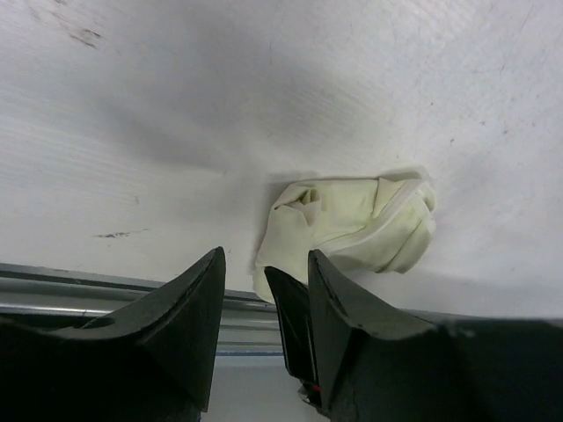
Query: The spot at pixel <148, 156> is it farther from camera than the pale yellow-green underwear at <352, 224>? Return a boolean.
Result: false
